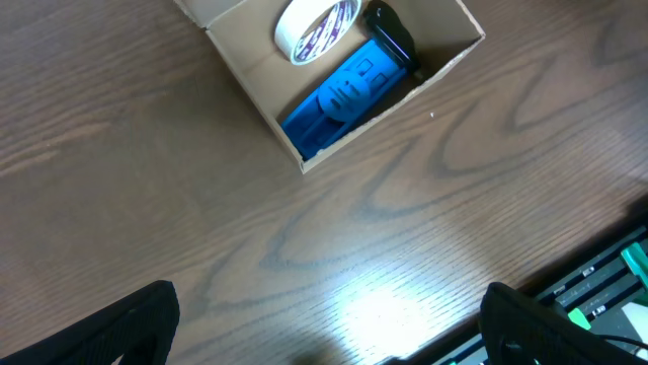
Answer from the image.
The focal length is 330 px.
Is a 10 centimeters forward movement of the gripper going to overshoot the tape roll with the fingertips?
no

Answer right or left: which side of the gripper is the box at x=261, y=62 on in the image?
left

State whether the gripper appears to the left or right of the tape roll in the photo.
right

